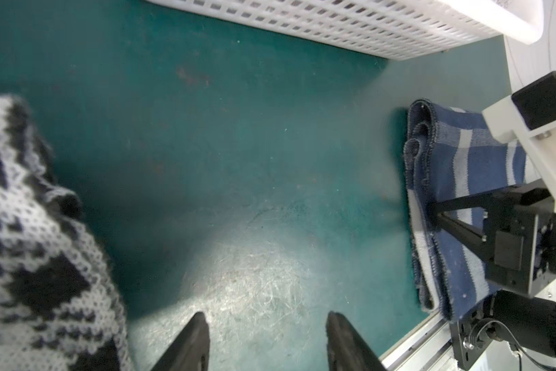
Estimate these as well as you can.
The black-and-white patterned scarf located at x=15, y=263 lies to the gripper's left.
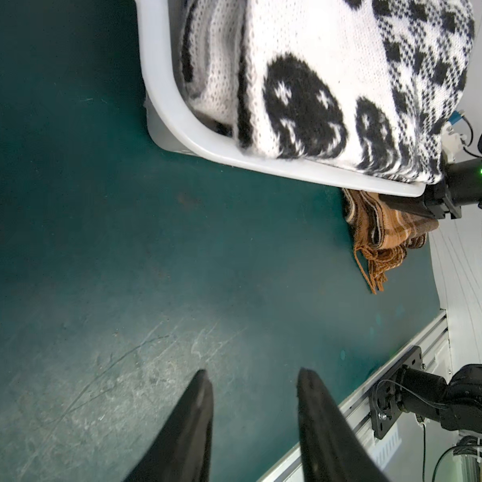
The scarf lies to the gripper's right.
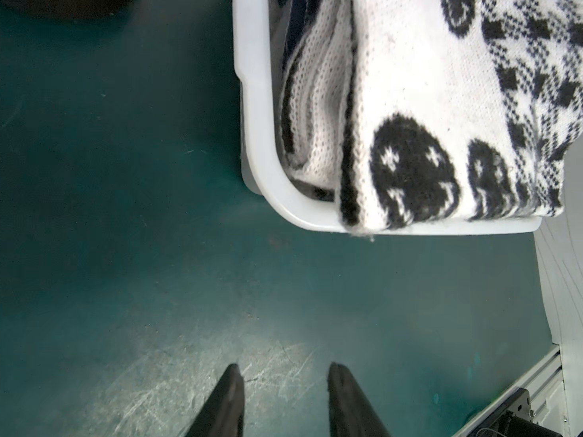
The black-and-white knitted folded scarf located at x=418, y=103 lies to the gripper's right.
